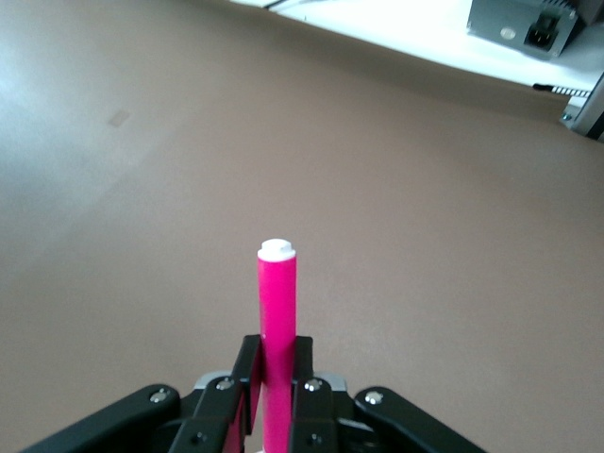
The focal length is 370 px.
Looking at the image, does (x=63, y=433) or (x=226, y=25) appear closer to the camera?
(x=63, y=433)

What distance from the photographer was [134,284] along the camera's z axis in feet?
1.23

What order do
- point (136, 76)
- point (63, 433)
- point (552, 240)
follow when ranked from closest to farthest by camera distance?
point (63, 433)
point (552, 240)
point (136, 76)

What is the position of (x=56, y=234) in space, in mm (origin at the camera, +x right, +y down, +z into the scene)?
(-291, 8, 424)

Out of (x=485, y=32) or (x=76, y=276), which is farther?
(x=485, y=32)

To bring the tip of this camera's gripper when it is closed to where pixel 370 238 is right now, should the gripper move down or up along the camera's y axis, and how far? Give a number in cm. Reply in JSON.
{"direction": "up", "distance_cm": 5.0}

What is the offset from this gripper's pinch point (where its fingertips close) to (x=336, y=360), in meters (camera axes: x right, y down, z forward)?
(0.038, 0.051, 0.142)

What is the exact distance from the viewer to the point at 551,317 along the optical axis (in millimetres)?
295

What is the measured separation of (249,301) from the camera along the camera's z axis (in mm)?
344

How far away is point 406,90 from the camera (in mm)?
446

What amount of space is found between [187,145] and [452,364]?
0.38 m

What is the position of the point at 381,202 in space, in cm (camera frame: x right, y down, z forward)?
(7.9, -2.6, 37.4)

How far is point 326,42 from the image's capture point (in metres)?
0.52

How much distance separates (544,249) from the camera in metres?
0.32

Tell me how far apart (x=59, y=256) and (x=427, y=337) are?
0.40m

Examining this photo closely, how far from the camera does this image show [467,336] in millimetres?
298

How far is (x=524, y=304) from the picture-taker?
30.3cm

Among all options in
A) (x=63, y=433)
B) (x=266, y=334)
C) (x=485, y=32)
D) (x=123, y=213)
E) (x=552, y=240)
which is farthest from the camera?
(x=485, y=32)

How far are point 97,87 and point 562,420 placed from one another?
0.69 metres

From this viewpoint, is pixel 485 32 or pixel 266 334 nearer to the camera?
pixel 266 334

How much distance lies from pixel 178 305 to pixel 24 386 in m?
0.16

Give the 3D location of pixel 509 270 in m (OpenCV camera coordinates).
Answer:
(0.180, 0.037, 0.319)

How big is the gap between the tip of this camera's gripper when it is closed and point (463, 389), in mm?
189

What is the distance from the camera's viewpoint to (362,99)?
450 mm

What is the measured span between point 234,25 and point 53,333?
498 mm

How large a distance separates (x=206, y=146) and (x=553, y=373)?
0.42 metres

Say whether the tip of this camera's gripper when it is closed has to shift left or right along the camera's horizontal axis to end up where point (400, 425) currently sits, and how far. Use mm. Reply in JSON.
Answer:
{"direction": "right", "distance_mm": 37}
